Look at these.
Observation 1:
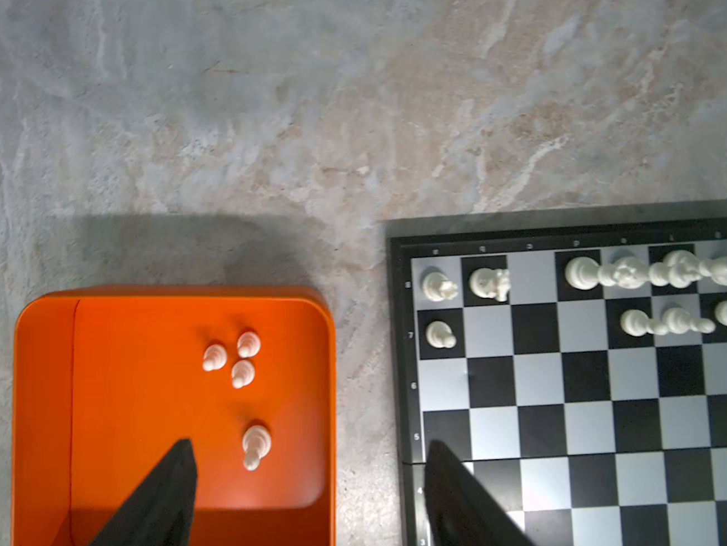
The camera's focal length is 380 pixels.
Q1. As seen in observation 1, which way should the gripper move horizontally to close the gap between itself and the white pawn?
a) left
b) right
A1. a

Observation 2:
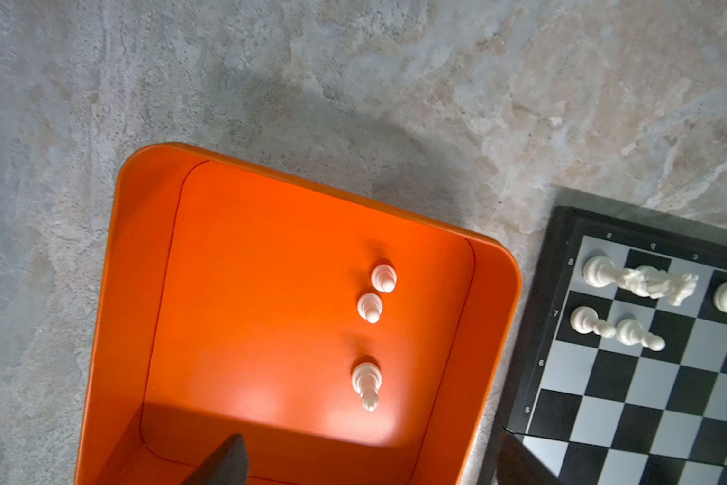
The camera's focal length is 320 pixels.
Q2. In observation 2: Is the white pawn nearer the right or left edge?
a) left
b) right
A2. b

